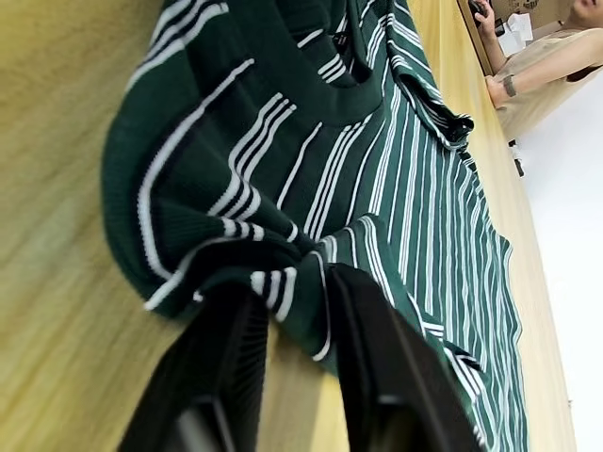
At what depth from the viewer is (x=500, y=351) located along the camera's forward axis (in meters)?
0.283

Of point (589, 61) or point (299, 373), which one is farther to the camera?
point (589, 61)

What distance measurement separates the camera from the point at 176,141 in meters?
0.071

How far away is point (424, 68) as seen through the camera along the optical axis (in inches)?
10.51

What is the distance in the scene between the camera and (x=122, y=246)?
0.221 ft

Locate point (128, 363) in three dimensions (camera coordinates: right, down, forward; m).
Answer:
(-0.040, 0.028, 0.067)

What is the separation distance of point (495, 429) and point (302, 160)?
0.820ft

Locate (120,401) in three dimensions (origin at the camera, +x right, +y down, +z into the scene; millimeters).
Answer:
(-40, 36, 64)

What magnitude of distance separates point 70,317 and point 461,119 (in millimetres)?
328

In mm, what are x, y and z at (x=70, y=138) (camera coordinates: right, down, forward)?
(-55, -25, 68)

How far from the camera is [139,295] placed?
2.77 inches

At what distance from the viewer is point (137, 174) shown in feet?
0.220

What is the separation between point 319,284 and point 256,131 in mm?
57

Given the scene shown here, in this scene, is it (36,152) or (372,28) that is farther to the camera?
(372,28)

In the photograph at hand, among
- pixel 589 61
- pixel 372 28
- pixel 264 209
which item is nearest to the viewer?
pixel 264 209

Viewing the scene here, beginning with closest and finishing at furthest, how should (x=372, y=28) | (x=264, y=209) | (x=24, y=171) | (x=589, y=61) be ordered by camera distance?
(x=24, y=171) < (x=264, y=209) < (x=372, y=28) < (x=589, y=61)

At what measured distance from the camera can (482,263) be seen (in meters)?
0.310

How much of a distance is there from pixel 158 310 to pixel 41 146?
0.148 ft

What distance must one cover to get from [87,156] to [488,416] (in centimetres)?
28.3

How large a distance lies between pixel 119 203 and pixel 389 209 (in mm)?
143

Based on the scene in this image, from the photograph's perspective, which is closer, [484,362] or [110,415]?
[110,415]

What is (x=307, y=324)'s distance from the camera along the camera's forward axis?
89mm

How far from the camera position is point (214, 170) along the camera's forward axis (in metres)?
0.077
